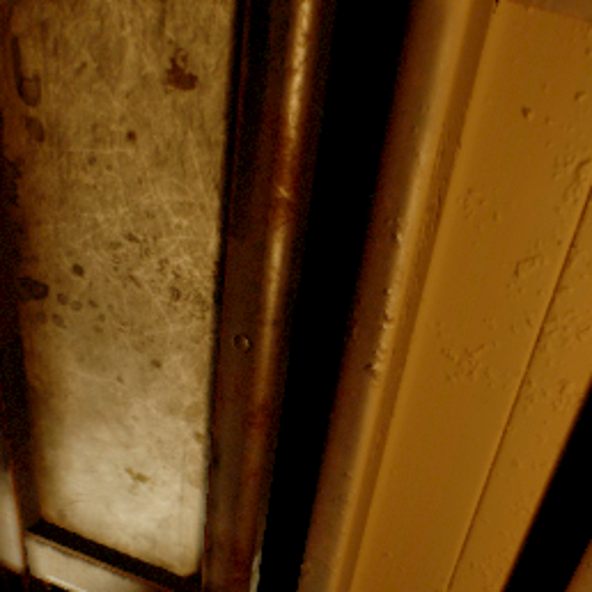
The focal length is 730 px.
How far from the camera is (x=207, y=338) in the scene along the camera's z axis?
1254mm

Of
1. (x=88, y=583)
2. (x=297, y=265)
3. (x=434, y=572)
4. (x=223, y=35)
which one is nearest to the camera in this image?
(x=223, y=35)

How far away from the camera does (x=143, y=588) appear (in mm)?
1517

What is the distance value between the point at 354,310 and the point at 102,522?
2.81 feet

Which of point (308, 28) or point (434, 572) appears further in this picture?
point (434, 572)

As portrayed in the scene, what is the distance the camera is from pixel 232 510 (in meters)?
1.30

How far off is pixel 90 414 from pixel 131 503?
0.21 meters

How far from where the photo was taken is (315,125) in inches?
40.5

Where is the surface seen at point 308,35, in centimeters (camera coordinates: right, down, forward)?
(2, -30, 95)

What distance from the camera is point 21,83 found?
3.99ft

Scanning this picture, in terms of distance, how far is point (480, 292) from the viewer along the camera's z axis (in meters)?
1.11

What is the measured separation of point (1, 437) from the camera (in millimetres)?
1480

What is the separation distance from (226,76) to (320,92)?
0.14 meters

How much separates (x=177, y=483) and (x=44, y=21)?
79 cm

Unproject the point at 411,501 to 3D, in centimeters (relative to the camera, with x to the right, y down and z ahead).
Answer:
(22, 39, 132)

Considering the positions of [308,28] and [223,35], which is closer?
[308,28]

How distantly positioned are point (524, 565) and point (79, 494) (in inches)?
36.1

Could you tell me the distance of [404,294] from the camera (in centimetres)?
101

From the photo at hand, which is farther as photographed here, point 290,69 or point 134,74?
point 134,74

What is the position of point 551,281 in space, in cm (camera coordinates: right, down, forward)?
(38, -2, 106)

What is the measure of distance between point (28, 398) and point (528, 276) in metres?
0.98

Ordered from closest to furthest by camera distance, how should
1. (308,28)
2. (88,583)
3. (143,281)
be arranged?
(308,28) → (143,281) → (88,583)

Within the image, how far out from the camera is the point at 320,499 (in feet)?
3.89
